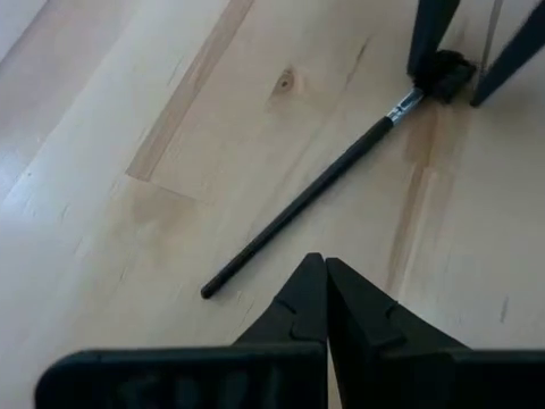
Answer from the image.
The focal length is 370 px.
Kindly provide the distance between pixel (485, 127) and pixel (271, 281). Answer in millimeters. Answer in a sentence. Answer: The 3D distance between pixel (485, 127) and pixel (271, 281) comes to 111mm.
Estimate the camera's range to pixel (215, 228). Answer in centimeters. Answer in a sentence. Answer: The z-distance from the camera to pixel (215, 228) is 14.8cm.
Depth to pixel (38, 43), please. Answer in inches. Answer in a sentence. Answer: From the viewpoint of this photo, pixel (38, 43) is 7.7in away.
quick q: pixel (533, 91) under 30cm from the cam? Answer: yes
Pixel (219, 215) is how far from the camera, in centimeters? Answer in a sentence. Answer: The estimated depth of pixel (219, 215) from the camera is 15.0cm.
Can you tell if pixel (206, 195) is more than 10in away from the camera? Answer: no
